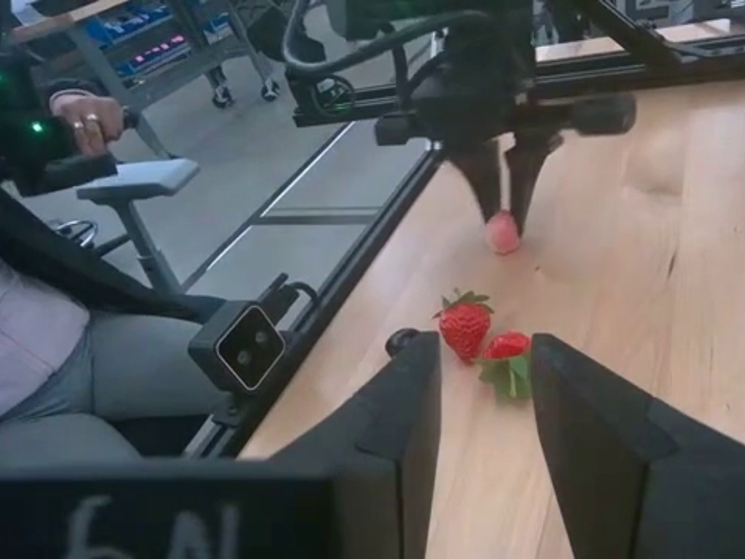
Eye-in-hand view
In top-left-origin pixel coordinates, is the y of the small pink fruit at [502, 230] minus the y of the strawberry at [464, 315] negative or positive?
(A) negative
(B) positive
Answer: (A)
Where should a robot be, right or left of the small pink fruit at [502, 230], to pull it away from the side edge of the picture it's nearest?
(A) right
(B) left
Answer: (B)
